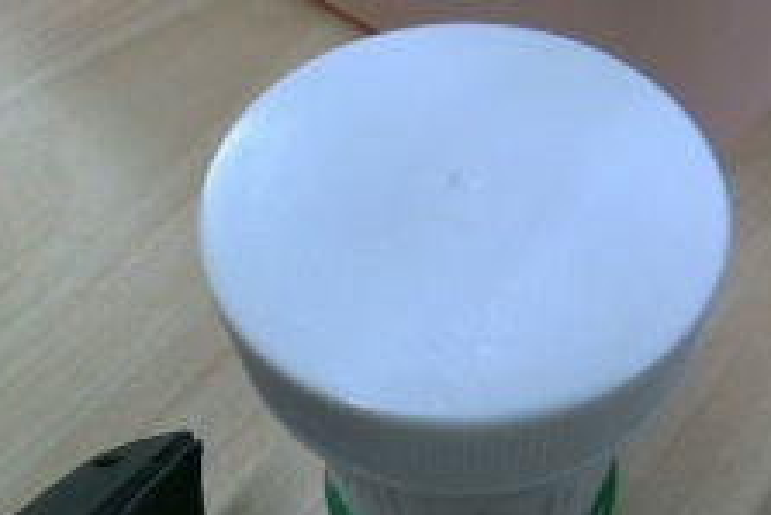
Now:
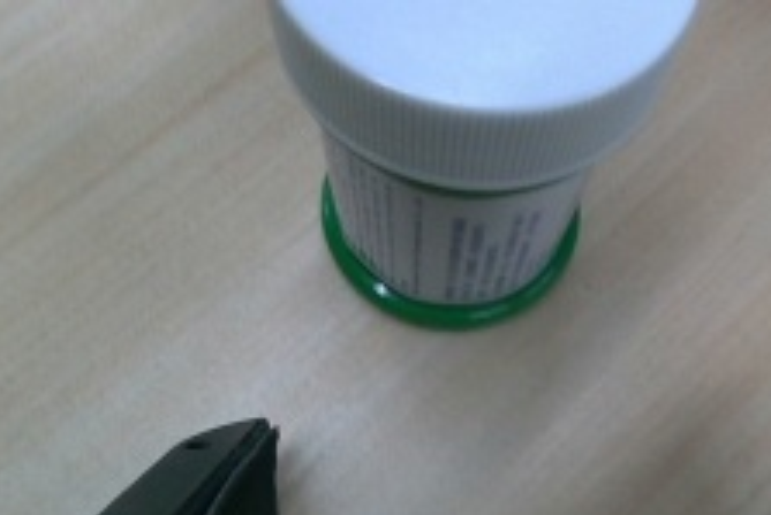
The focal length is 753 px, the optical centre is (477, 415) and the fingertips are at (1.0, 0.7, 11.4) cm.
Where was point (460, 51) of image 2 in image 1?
[457, 350]
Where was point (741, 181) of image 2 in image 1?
out of view
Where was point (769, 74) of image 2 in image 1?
out of view
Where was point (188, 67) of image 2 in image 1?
[180, 355]
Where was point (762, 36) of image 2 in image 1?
out of view
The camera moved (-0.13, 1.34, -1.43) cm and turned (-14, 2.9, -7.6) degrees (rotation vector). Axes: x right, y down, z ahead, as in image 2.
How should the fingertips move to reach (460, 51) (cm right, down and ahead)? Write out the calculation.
Same point in image 1: (457, 350)
Lens distortion: small
Corrected for the turn = (457, 350) rotated by (14, -2.9, 7.6) degrees = (439, 152)
Shift in y = 152 − 51 = 101 px
Pixels from centre = 152 − 415 = -263 px
Depth = (focal length × move down − pixels from centre × move ahead) / shift = (753 × 1.34 − (-263) × (-1.43)) / 101 = (1009.02 − 376.09) / 101 = 632.93 / 101 = 6.3 cm
Right of the camera = (x − centre x) × depth / focal length = (460 − 477) × 6.3 / 753 = -0.1 cm
Down from the camera = (y − centre y) × depth / focal length = (51 − 415) × 6.3 / 753 = -3.0 cm
From the fingertips = (right, down, depth) − fingertips = (-0.1, -3.0, 6.3) − (1.0, 0.7, 11.4) = (-1.1, -3.7, -5.1) cm
If I closed now, would that point be between the fingertips? no
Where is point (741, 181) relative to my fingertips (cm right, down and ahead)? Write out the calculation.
Same point in image 1: out of view, so can't triangulate
Estimated depth ≈ 12.5 cm
Right of the camera = (x − centre x) × depth / focal length = (741 − 477) × 12.5 / 753 = 4.4 cm
Down from the camera = (y − centre y) × depth / focal length = (181 − 415) × 12.5 / 753 = -3.9 cm
From the fingertips = (right, down, depth) − fingertips = (4.4, -3.9, 12.5) − (1.0, 0.7, 11.4) = (3.4, -4.6, 1.1) cm
If I closed now, would that point be between the fingertips? no
